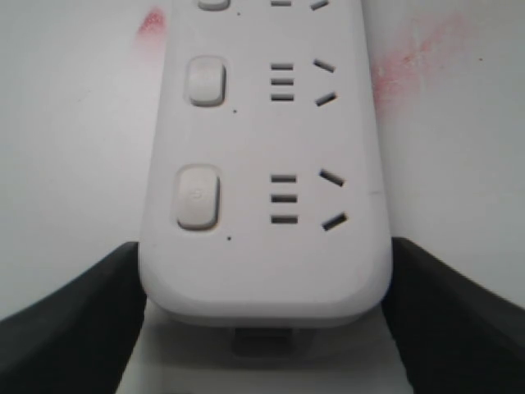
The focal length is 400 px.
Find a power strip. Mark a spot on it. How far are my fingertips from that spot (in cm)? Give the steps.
Where the fingertips would meet: pixel (266, 286), depth ≈ 12.0 cm
Power strip: pixel (265, 225), depth ≈ 10.4 cm
Ahead = object depth - fingertip depth = 10.4 - 12.0 = -1.6 cm
Right of the fingertips ≈ -0.1 cm
Down from the fingertips ≈ -2.0 cm
Distance = √(ahead² + right² + down²) = √((-1.6)² + (-0.1)² + (-2.0)²) = 2.6 cm
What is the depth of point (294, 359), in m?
0.125
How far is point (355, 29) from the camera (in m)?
0.133
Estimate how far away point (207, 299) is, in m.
0.097
